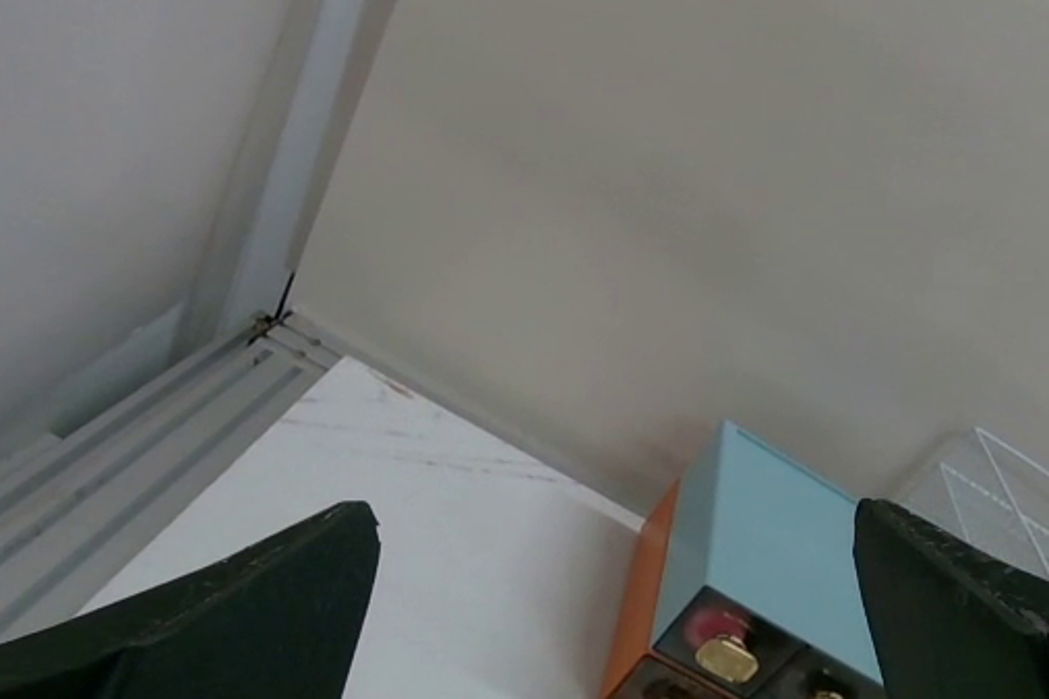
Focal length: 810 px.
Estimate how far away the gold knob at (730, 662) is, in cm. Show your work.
Physical size ≈ 3.8 cm
Opposite edges: (707, 639), (748, 679)
Size in the image = sqrt((748 - 707)^2 + (679 - 639)^2) = 57 px
Depth = focal length * physical size / size in the image = 810 * 3.8 / 57 = 54.0 cm
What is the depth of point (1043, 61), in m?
0.597
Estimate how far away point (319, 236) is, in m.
0.735
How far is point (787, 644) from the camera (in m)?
0.522
